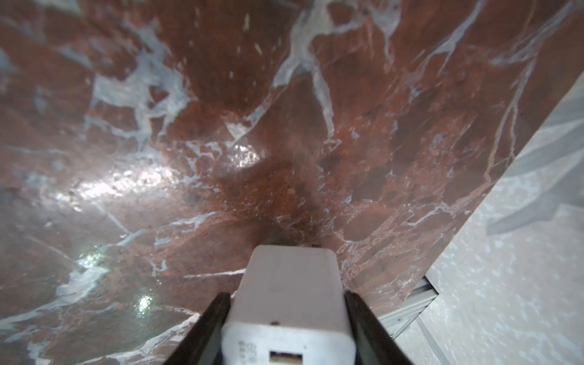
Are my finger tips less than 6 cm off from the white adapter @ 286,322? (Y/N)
Y.
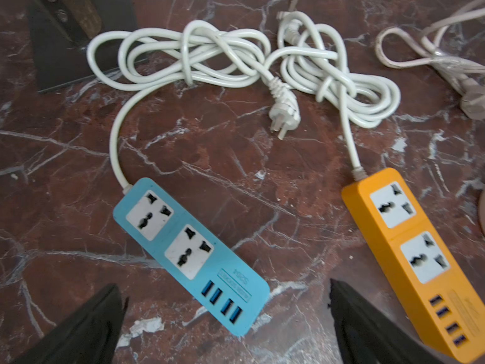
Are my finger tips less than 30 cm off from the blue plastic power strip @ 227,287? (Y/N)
Y.
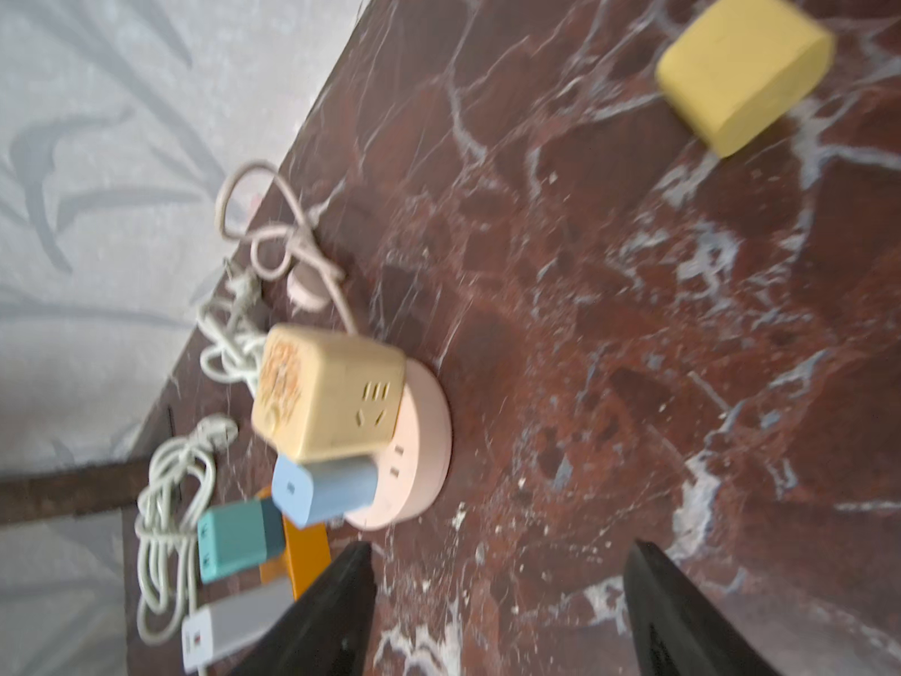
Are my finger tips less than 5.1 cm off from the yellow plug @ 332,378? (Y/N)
N.
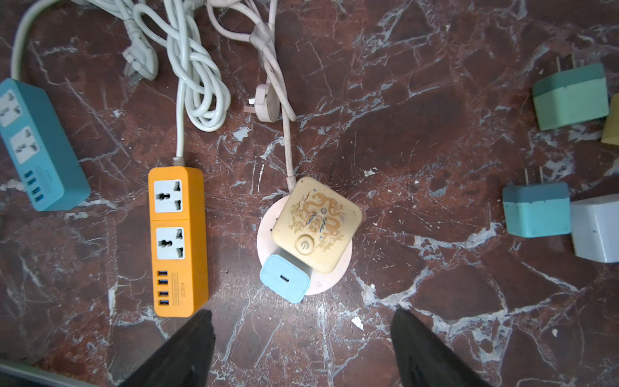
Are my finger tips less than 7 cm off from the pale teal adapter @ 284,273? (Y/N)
N.
